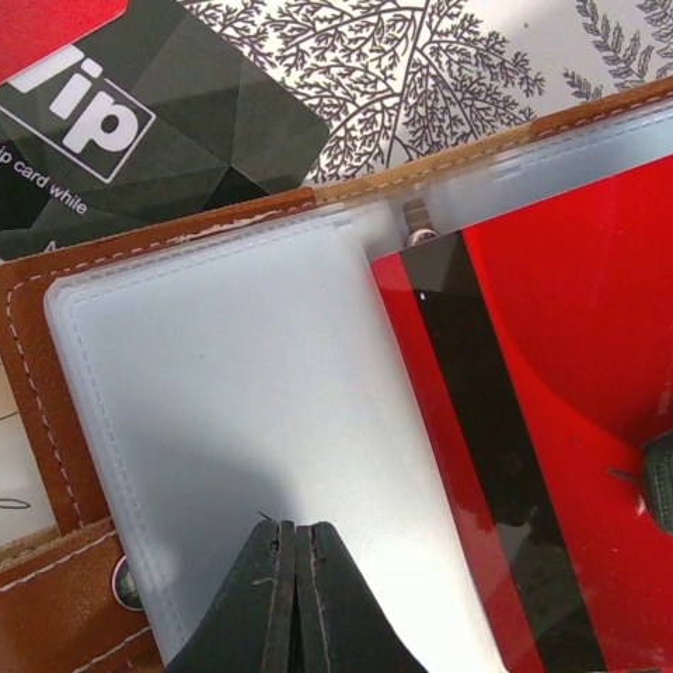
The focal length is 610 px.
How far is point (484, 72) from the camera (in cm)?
12.8
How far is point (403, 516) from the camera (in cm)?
10.6
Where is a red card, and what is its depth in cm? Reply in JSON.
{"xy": [569, 309], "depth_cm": 9.7}
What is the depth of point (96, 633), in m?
0.090
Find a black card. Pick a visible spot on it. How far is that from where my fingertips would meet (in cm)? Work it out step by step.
Where the fingertips would meet: at (297, 554), depth: about 9.5 cm
Black card: at (140, 132), depth: about 10.3 cm
Forward = object depth - fingertip depth = 10.3 - 9.5 = 0.8 cm
Right of the fingertips: about -2.6 cm
Down from the fingertips: about -6.9 cm
Straight-line distance = sqrt(forward^2 + right^2 + down^2) = sqrt(0.8^2 + (-2.6)^2 + (-6.9)^2) = 7.4 cm
